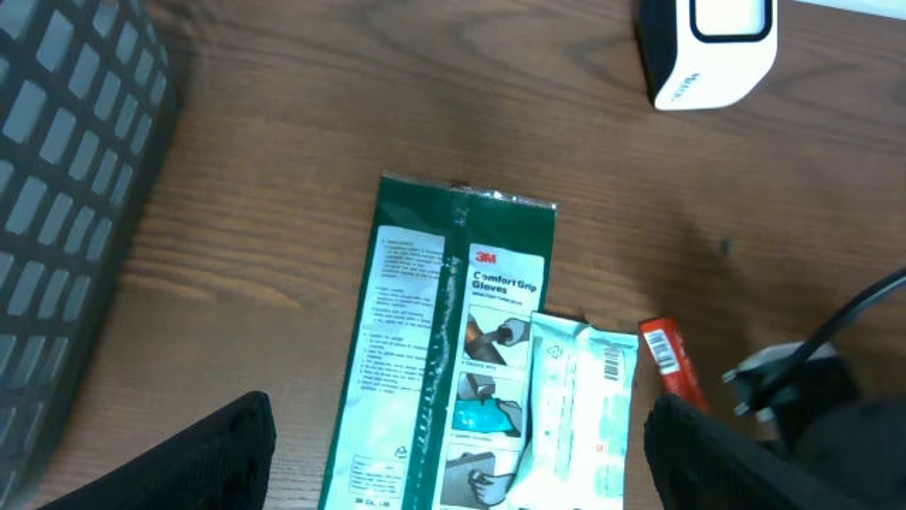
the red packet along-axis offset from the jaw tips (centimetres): 22.5
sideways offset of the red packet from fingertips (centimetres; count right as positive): 15.8
